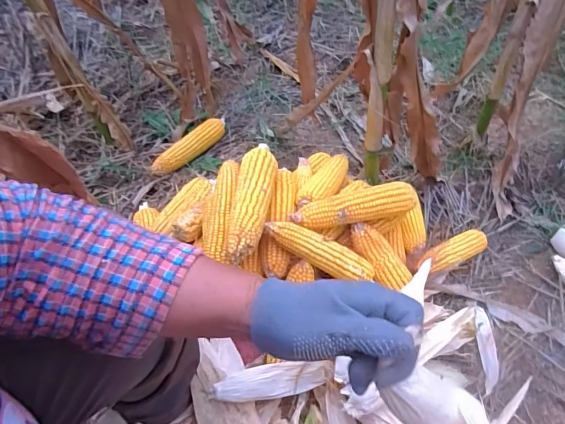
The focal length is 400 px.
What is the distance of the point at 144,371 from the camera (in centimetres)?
44.9

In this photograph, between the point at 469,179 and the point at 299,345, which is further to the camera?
the point at 469,179

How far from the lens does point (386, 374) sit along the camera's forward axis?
278mm

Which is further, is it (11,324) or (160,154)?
(160,154)

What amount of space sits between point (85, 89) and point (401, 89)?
0.71 metres

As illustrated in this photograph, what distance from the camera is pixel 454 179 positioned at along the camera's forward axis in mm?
966

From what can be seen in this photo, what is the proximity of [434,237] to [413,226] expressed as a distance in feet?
0.17

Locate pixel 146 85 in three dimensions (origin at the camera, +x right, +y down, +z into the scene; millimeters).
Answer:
(-391, -376, 1294)

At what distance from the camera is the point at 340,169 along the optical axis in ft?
2.66

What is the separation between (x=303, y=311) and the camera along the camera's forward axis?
291mm

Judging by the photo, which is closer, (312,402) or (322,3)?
(312,402)

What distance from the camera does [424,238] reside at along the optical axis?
2.669 feet

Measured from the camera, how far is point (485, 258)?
821mm

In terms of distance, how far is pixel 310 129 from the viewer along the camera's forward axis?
44.70 inches

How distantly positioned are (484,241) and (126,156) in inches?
35.91

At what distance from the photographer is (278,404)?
0.71 meters

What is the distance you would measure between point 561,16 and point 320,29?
95.0 centimetres

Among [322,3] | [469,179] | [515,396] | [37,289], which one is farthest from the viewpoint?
[322,3]

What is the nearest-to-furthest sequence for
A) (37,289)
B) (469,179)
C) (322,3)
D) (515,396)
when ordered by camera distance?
1. (37,289)
2. (515,396)
3. (469,179)
4. (322,3)

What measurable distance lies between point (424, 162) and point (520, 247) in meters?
0.29

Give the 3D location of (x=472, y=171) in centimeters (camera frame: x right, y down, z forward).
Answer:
(48.0, -10.3, 95.1)

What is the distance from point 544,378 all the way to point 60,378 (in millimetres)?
744

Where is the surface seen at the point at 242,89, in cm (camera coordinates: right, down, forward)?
(-11.4, -38.2, 129.6)
